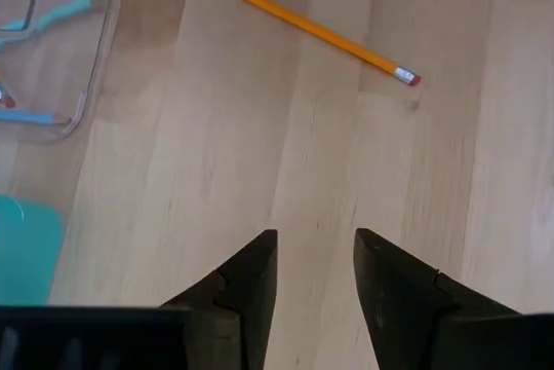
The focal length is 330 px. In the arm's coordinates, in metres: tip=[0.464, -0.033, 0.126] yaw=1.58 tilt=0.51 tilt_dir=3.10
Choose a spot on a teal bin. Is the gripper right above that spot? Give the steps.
Teal bin: pixel (9, 229)
Going straight down, the gripper lands at: (297, 245)
Offset right in the image ~ -0.159 m
Offset up in the image ~ 0.008 m
Image right, in the arm's axes = (cos(yaw), sin(yaw)) = (cos(1.58), sin(1.58)) = (-0.009, 1.000)
Image up, in the arm's axes = (-sin(yaw), cos(yaw)) = (-1.000, -0.009)
Move = offset right * image right + offset up * image up = -0.159 * (-0.009, 1.000) + 0.008 * (-1.000, -0.009) = (-0.007, -0.159) m
New position = tip + move = (0.464, -0.033) + (-0.007, -0.159) = (0.457, -0.192) m
Length of the move = sqrt((-0.007)**2 + (-0.159)**2) = 0.159 m
Lined up (within 0.02 m)? 0.159 >= 0.02, so no
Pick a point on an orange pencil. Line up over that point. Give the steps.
Orange pencil: pixel (385, 62)
Going straight down, the gripper lands at: (297, 245)
Offset right in the image ~ 0.066 m
Offset up in the image ~ 0.134 m
Image right, in the arm's axes = (cos(yaw), sin(yaw)) = (cos(1.58), sin(1.58)) = (-0.009, 1.000)
Image up, in the arm's axes = (-sin(yaw), cos(yaw)) = (-1.000, -0.009)
Move = offset right * image right + offset up * image up = 0.066 * (-0.009, 1.000) + 0.134 * (-1.000, -0.009) = (-0.135, 0.065) m
New position = tip + move = (0.464, -0.033) + (-0.135, 0.065) = (0.329, 0.032) m
Length of the move = sqrt((-0.135)**2 + 0.065**2) = 0.150 m
Lined up before the move (within 0.02 m)? 0.150 >= 0.02, so no
